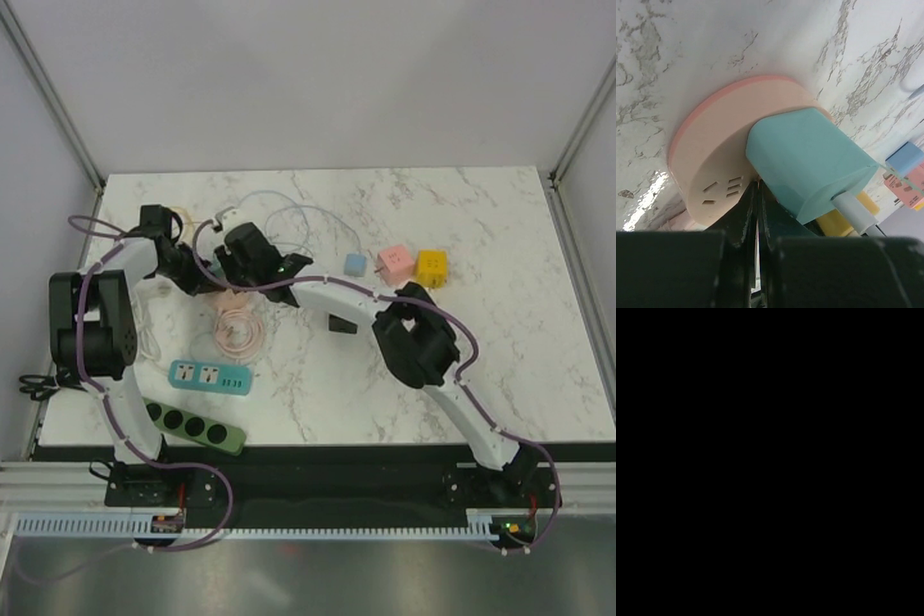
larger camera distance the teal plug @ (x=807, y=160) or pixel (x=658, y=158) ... pixel (x=658, y=158)
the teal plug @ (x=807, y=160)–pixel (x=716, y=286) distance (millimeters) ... 70
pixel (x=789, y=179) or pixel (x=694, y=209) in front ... pixel (x=789, y=179)
